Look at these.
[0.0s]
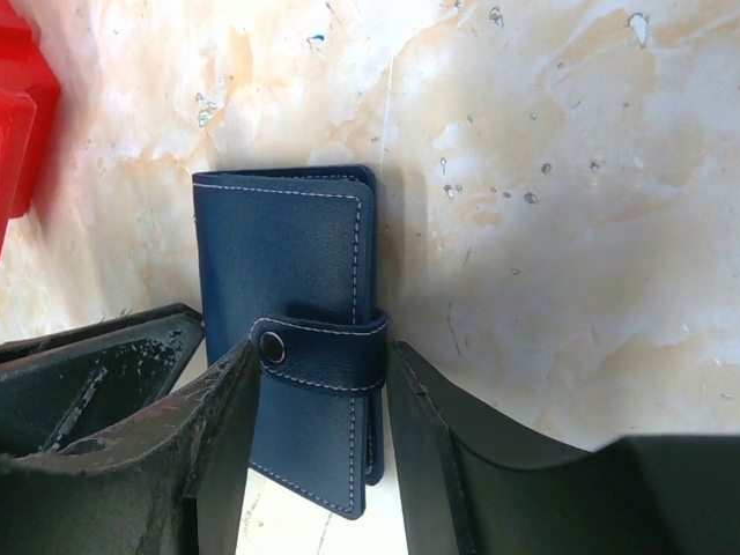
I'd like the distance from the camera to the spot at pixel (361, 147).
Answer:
145 millimeters
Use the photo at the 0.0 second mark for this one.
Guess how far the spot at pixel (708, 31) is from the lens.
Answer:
97 millimeters
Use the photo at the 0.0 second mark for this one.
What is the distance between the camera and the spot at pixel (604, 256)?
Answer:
115 millimeters
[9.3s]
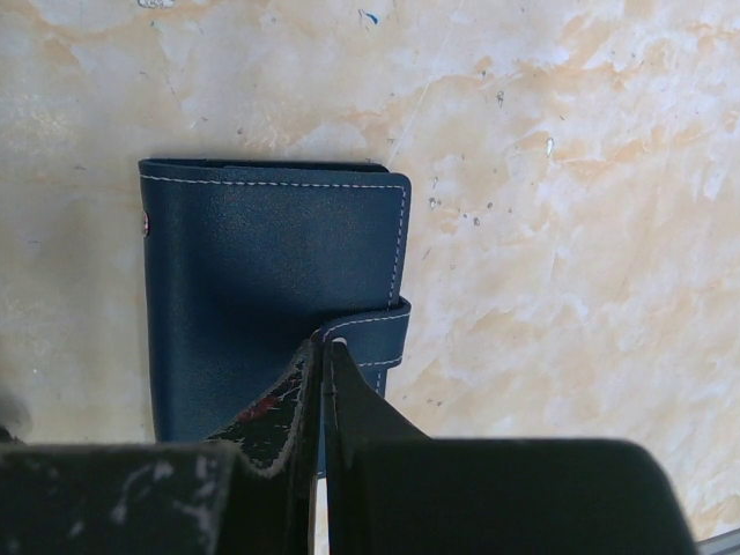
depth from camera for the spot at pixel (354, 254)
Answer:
151 millimeters
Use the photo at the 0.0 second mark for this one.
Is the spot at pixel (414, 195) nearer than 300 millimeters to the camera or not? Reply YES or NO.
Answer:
YES
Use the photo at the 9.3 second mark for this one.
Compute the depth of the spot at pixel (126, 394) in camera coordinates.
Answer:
147 millimeters
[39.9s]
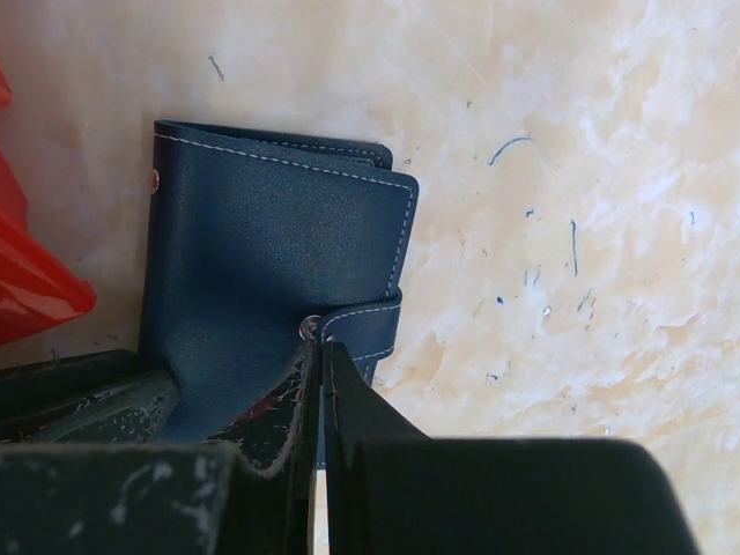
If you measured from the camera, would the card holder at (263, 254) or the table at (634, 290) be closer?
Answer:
the card holder
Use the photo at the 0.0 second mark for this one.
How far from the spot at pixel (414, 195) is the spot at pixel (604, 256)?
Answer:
50 millimeters
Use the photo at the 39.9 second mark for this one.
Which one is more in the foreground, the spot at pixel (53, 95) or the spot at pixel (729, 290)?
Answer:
the spot at pixel (53, 95)
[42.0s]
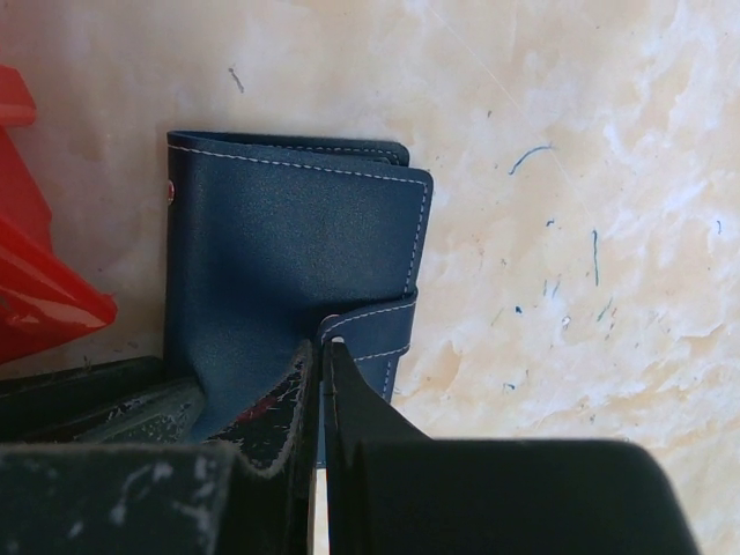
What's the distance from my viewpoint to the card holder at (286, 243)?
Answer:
150 millimeters
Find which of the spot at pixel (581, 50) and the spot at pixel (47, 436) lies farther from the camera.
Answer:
the spot at pixel (581, 50)
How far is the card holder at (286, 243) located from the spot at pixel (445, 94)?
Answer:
71 millimeters
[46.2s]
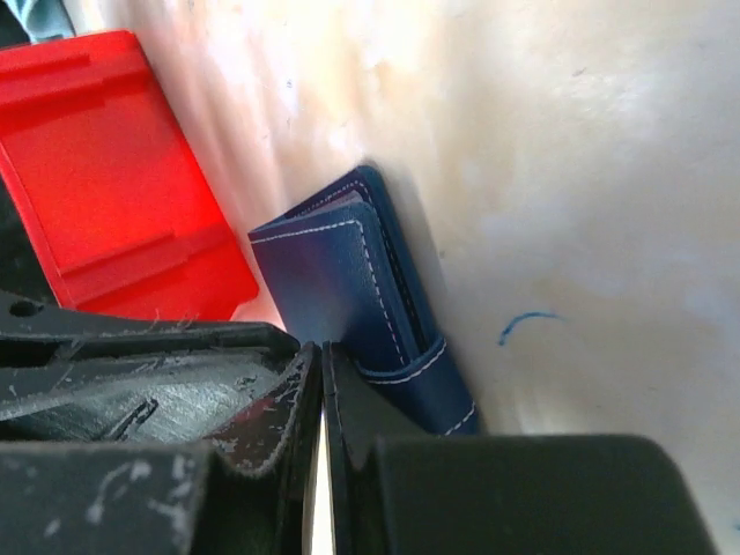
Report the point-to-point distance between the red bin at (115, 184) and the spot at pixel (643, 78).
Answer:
208 millimeters
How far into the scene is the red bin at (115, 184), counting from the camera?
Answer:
212 millimeters
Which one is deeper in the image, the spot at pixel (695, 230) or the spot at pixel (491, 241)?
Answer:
the spot at pixel (491, 241)
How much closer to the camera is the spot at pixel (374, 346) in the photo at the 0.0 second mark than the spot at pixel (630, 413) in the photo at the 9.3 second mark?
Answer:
135 millimeters
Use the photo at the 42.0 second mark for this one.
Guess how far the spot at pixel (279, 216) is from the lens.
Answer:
147 millimeters
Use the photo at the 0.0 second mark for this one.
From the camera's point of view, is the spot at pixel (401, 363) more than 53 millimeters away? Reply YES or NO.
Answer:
YES
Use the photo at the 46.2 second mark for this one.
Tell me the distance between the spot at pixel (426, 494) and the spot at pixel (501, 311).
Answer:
76 millimeters
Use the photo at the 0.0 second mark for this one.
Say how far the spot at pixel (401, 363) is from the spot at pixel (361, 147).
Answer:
63 millimeters
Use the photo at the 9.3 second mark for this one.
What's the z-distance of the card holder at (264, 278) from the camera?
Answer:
142 millimeters
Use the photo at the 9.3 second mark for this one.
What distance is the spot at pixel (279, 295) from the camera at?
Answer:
146 millimeters
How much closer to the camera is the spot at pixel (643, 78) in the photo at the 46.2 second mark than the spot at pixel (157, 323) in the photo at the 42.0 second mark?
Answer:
86 millimeters
